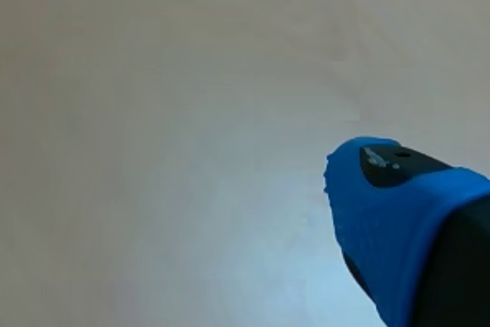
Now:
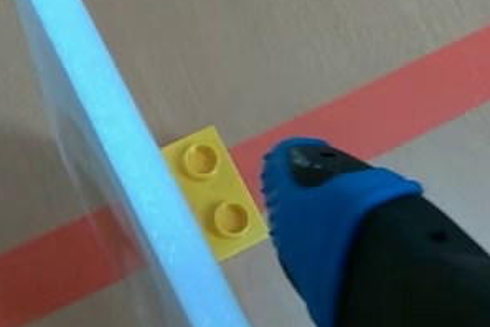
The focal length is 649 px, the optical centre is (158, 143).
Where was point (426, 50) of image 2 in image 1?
out of view
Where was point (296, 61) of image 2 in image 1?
out of view
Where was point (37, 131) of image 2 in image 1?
out of view
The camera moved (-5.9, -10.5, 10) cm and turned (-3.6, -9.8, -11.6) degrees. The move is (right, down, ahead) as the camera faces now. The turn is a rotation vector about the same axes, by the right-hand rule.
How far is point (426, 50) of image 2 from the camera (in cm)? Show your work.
Same point in image 1: out of view, so can't triangulate
Depth by eye: about 18.9 cm
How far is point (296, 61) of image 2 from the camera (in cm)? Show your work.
Same point in image 1: out of view, so can't triangulate
Depth by eye: about 18.8 cm
